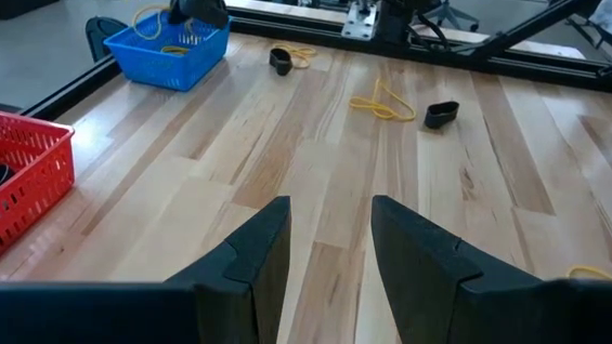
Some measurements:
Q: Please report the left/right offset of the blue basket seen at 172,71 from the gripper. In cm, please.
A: left by 17.3
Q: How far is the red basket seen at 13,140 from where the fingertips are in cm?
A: 34.2
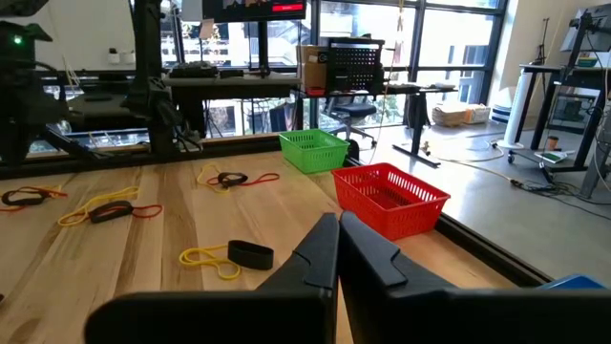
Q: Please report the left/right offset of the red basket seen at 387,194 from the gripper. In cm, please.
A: right by 11.7
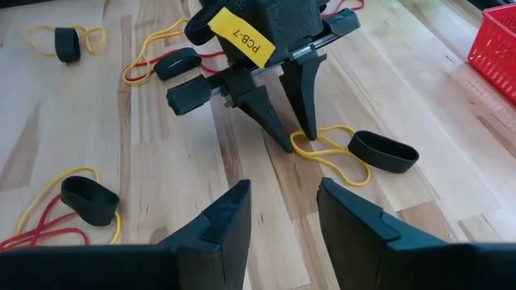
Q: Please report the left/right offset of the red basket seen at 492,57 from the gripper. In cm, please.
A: right by 23.9
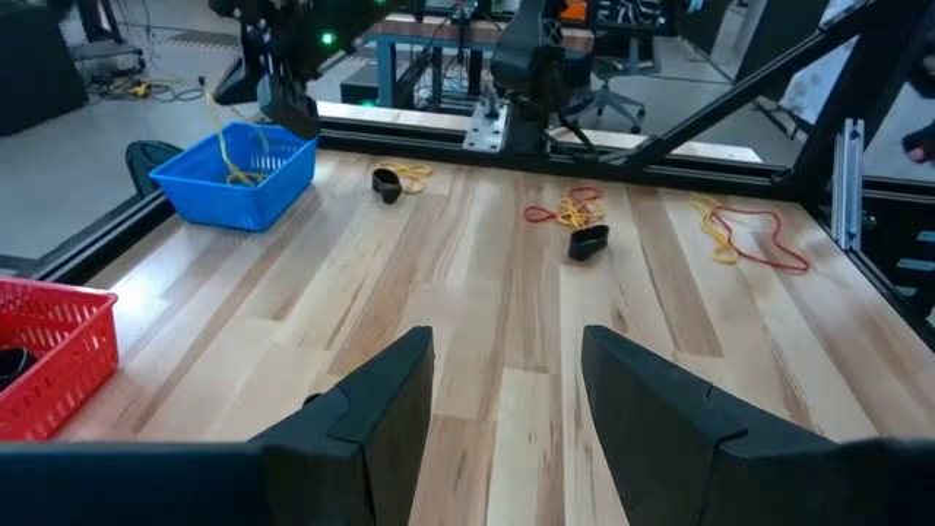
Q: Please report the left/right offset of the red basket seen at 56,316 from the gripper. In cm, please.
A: left by 29.6
